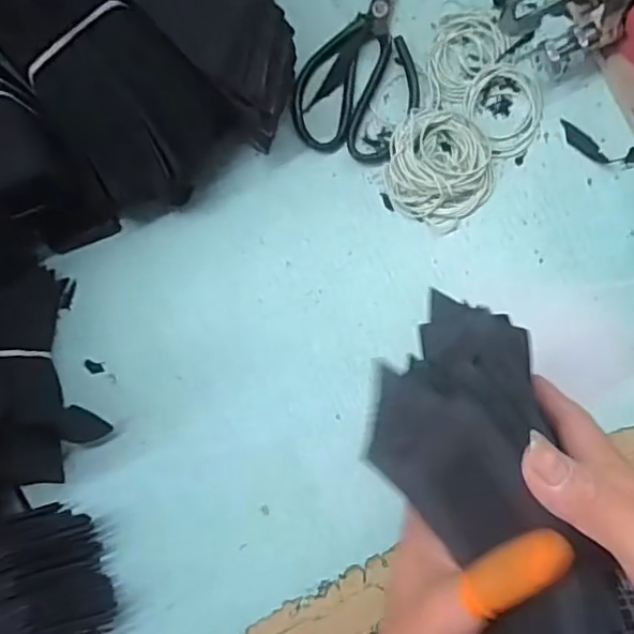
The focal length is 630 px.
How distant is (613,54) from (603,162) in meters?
0.07

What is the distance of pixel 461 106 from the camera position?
46.1cm

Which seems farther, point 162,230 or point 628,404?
point 162,230

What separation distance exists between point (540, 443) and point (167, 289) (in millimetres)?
353

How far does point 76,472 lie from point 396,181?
32.1cm

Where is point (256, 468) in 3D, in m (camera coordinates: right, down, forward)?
(-0.043, 0.114, 0.481)

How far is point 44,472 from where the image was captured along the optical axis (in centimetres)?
46.8

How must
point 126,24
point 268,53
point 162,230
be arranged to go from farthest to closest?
point 162,230 → point 126,24 → point 268,53

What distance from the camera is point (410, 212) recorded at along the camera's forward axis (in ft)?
1.53

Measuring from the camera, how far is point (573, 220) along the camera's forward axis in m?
0.44

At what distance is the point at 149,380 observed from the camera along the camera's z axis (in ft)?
1.65

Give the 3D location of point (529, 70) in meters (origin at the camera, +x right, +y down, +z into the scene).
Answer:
(0.156, -0.179, 0.451)

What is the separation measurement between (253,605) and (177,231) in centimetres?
28.7

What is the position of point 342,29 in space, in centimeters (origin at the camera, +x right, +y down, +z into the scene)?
(2.2, -20.9, 47.9)

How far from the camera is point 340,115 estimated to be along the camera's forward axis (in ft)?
1.57

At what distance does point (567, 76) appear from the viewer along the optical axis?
1.472 feet

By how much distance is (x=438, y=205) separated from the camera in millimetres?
458

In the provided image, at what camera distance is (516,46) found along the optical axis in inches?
17.81

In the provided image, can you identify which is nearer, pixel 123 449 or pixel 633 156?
pixel 633 156

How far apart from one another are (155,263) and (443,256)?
21.5 cm

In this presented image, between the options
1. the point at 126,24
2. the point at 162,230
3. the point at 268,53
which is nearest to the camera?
the point at 268,53

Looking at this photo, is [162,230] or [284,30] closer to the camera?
[284,30]

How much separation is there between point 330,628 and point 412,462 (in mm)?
255
